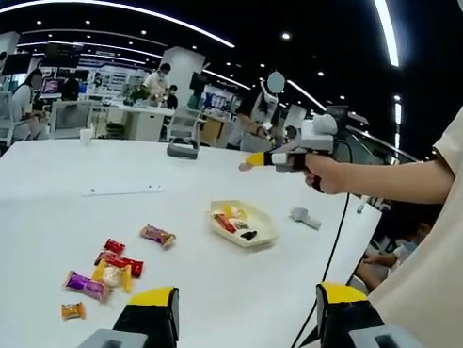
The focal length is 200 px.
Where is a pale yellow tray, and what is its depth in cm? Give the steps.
Pixel: (257, 215)
Edges: (209, 206), (273, 241)
Size in the image = √((273 − 209)² + (241 − 206)²) = 73 px
True size ≈ 21.3 cm
Depth = focal length × true size / size in the image = 200 × 21.3 / 73 = 58.4 cm
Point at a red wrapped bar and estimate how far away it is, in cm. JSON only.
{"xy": [227, 224], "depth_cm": 53.5}
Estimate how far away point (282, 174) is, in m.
1.379
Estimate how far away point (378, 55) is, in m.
2.193
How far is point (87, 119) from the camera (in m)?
1.367
